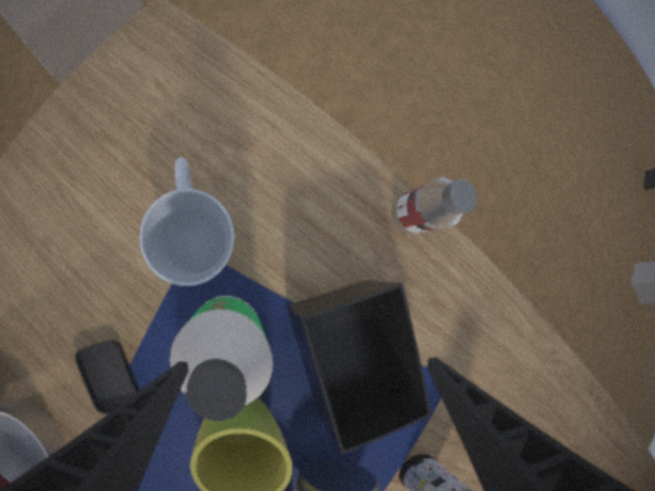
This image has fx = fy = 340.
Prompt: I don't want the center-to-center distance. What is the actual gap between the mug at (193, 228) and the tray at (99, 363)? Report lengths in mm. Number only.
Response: 100

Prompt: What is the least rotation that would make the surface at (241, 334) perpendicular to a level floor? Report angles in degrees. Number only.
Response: 29

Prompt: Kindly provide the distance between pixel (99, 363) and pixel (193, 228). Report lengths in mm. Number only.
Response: 177

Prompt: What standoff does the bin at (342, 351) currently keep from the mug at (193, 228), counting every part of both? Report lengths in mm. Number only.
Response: 70

